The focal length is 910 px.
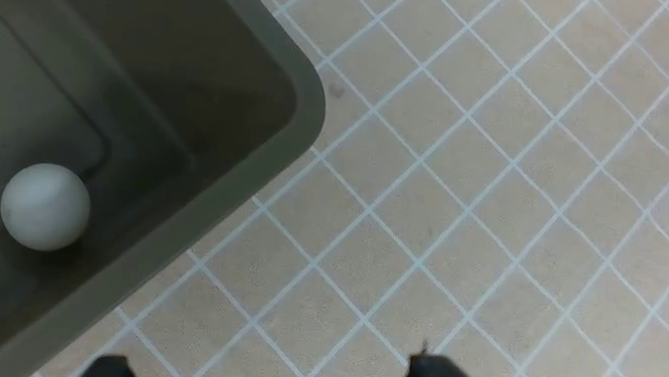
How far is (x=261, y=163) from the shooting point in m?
0.381

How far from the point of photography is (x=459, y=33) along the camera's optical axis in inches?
22.55

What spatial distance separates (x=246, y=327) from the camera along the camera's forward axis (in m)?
0.449

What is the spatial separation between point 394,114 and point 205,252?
0.147 meters

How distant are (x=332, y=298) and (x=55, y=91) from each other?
0.585 ft

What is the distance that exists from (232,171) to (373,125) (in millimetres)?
164

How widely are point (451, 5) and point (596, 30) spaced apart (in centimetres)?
10.7

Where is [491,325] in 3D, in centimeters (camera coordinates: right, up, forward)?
(8.5, -7.5, 50.6)

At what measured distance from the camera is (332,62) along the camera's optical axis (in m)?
0.527

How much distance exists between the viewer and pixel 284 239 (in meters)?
0.474

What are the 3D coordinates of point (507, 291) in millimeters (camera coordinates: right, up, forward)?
(96, -57, 518)

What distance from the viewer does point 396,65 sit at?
544 millimetres

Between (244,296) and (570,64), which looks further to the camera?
(570,64)

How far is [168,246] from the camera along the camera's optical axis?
1.157 feet

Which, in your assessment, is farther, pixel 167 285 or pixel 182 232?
pixel 167 285

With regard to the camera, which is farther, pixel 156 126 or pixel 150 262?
pixel 156 126

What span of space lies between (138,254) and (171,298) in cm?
9.7

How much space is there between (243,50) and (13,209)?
0.414ft

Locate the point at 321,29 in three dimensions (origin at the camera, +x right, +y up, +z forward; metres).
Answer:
(-0.007, 0.093, 0.533)

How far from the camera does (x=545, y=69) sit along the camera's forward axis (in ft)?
1.933

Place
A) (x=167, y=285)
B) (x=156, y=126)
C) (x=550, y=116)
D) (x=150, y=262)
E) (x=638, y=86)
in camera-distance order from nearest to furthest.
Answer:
(x=150, y=262) < (x=167, y=285) < (x=156, y=126) < (x=550, y=116) < (x=638, y=86)

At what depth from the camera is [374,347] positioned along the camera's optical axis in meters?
0.473

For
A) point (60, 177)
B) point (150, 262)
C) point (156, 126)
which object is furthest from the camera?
point (156, 126)
